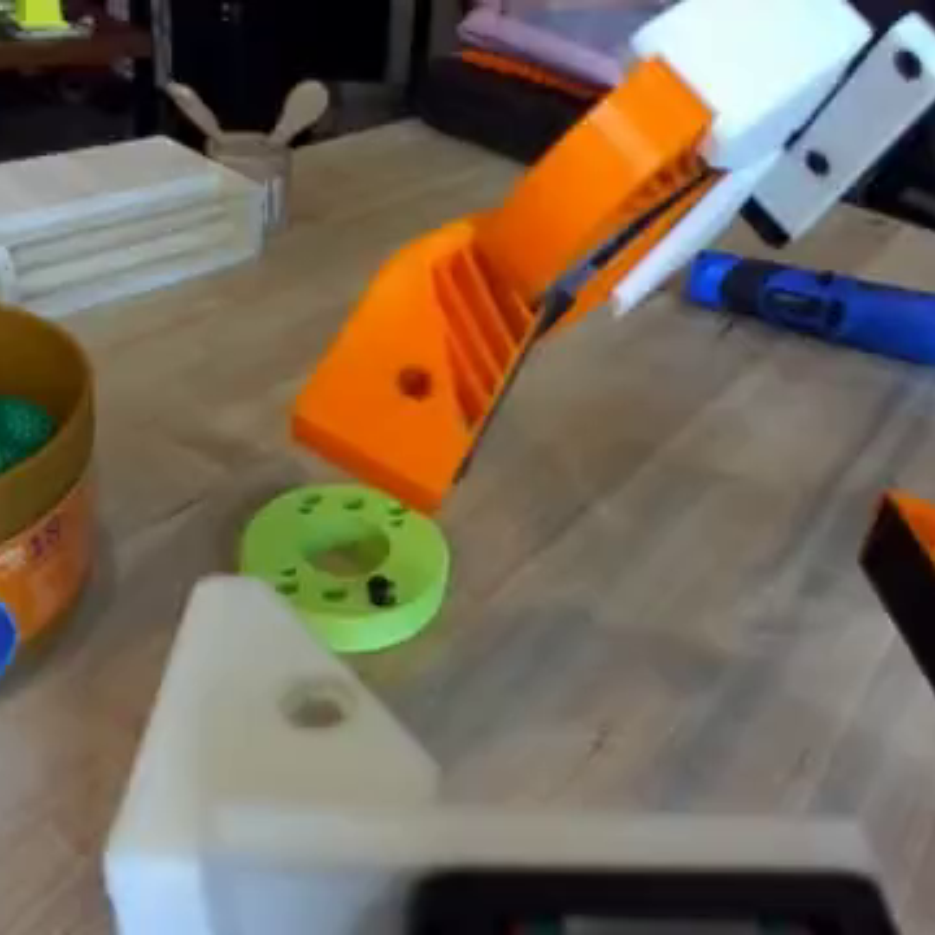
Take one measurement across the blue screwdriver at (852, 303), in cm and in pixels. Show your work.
Real size ≈ 4.4 cm
Opposite edges: (844, 344), (857, 278)
Size in the image = sqrt((857 - 844)^2 + (344 - 278)^2) = 67 px
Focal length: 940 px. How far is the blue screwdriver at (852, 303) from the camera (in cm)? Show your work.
Distance from the camera = focal length * real size / size in the image = 940 * 4.4 / 67 = 61.7 cm
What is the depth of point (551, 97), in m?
0.839
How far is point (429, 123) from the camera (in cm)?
92.9
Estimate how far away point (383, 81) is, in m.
2.560
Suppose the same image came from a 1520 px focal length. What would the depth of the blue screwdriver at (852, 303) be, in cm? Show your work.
Distance from the camera = focal length * real size / size in the image = 1520 * 4.4 / 67 = 99.8 cm
